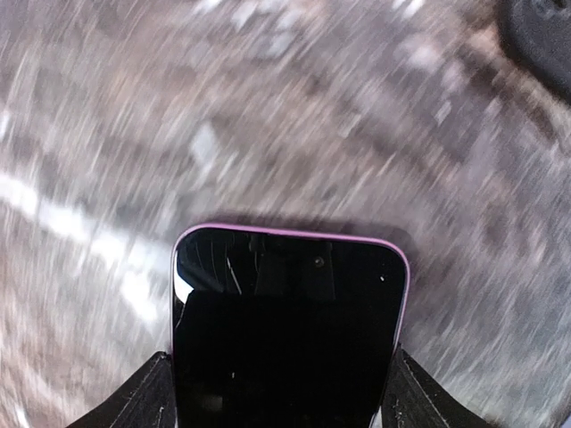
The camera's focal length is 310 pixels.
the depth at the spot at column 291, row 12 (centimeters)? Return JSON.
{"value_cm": 8.5}

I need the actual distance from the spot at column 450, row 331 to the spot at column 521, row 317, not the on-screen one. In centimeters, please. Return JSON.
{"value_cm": 3.9}

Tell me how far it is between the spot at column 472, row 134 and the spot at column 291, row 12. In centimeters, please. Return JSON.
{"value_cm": 7.4}

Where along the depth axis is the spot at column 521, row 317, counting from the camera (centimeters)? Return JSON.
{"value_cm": 9.6}

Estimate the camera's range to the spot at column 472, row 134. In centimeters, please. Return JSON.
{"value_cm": 8.9}

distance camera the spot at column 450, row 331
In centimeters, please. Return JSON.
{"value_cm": 9.5}

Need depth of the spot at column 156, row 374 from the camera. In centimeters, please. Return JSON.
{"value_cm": 8.0}

